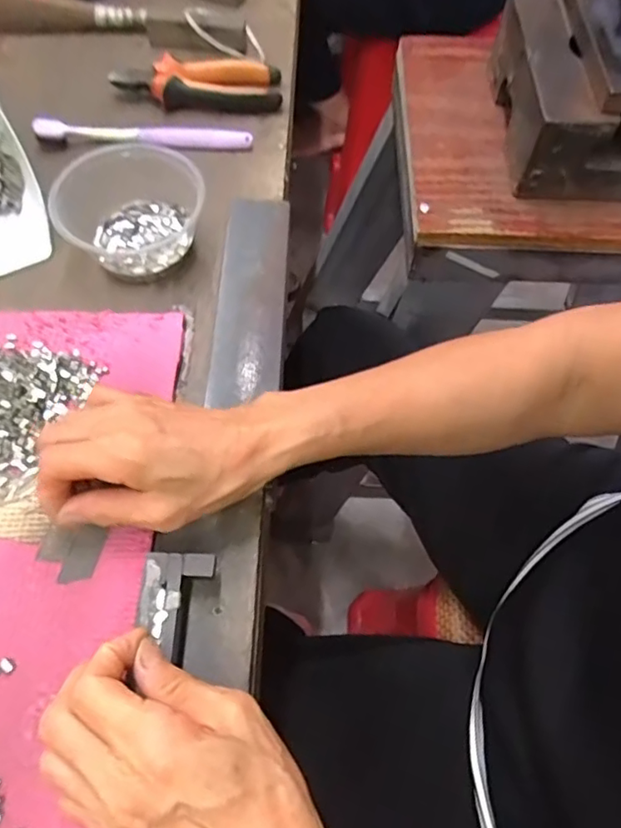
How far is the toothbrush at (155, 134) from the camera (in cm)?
50.4
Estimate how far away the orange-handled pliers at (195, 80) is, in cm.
53.2
